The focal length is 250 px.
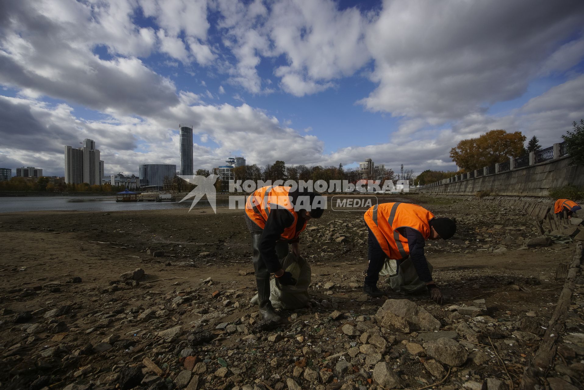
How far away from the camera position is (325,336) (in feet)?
7.45

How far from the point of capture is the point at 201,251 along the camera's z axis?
7656 millimetres

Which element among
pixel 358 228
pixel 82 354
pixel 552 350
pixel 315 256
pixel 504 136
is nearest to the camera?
pixel 552 350

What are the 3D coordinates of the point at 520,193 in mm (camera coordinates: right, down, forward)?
(13594, -63, 15094)

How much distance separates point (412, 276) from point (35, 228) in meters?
15.5

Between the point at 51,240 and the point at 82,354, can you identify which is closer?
the point at 82,354

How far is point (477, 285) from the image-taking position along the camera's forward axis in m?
3.57

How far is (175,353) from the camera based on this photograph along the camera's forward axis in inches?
83.3

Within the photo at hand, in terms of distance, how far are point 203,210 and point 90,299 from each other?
17857mm

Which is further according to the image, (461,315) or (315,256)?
(315,256)

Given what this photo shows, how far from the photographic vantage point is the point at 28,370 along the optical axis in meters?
1.88

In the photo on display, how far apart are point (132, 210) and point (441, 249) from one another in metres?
22.8

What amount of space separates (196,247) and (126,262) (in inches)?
97.0

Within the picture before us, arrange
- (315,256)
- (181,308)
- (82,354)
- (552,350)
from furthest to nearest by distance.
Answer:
(315,256) > (181,308) > (82,354) > (552,350)

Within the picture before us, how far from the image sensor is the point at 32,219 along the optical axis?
14.9 metres

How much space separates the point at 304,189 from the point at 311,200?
0.14 m

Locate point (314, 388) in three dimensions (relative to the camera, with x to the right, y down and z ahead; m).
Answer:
(0.15, 1.29, 1.69)

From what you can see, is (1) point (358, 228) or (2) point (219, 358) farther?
(1) point (358, 228)

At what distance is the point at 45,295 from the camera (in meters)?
3.38

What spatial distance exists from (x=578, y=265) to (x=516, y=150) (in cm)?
4859

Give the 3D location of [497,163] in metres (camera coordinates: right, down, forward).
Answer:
(16.10, -2.45, 19.95)

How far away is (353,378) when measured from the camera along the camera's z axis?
175 centimetres

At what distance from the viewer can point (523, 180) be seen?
1530 centimetres
